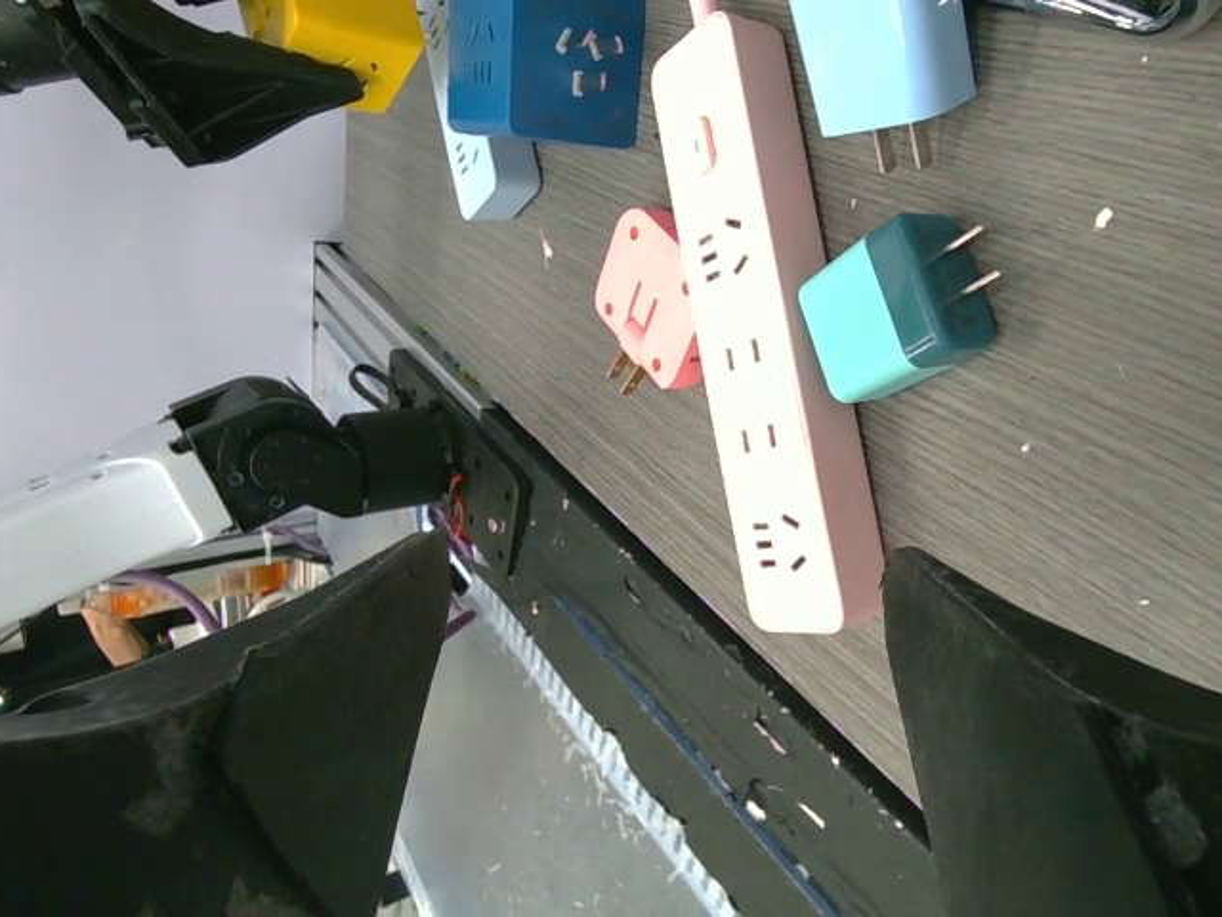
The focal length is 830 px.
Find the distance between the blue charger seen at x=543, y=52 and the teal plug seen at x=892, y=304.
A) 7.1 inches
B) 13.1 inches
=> A) 7.1 inches
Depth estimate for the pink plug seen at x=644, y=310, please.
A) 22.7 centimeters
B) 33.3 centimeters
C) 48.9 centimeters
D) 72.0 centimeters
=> B) 33.3 centimeters
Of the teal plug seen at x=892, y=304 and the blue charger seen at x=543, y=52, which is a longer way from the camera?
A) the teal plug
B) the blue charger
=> B) the blue charger
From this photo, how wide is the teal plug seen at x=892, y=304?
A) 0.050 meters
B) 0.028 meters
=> A) 0.050 meters
